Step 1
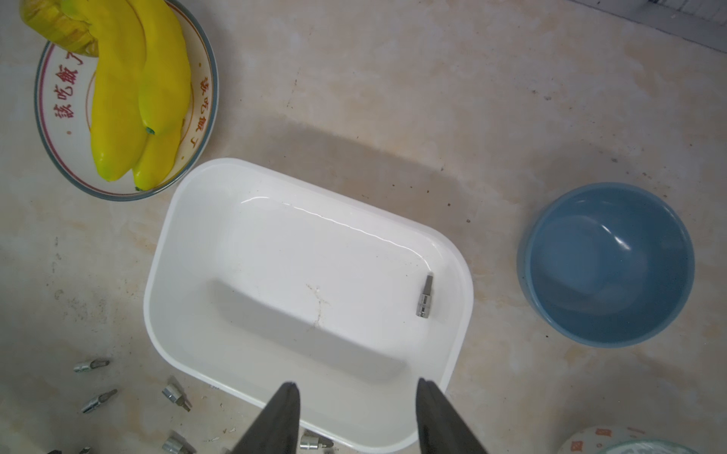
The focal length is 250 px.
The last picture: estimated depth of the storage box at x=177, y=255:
22 cm.
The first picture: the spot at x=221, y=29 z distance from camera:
27 cm.
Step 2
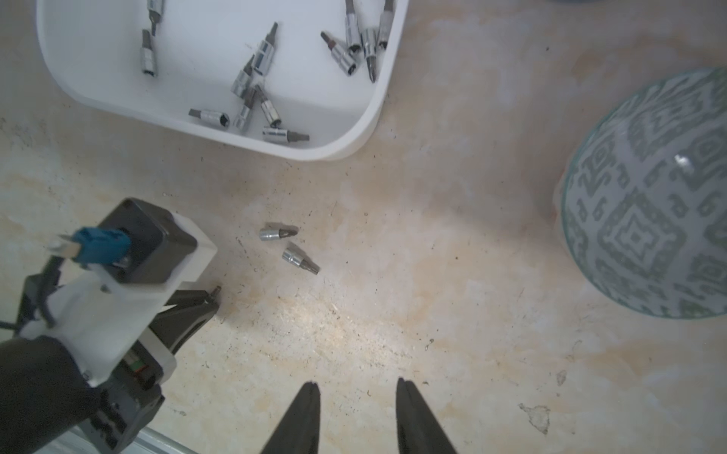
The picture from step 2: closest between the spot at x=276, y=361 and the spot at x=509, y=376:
The spot at x=509, y=376.
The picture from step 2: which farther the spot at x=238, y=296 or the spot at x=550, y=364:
The spot at x=238, y=296.
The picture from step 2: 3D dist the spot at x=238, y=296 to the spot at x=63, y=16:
23 cm.
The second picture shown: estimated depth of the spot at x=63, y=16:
18 cm.
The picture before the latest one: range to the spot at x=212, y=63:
24 cm.
